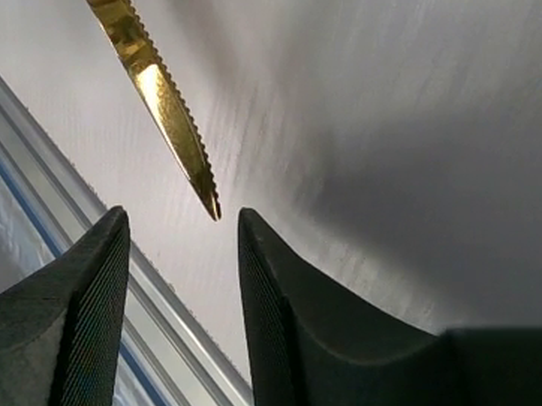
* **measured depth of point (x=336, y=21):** 12.1 cm
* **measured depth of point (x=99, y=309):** 9.9 cm
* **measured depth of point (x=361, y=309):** 8.8 cm
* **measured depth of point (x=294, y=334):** 7.6 cm
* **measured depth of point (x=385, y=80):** 11.8 cm
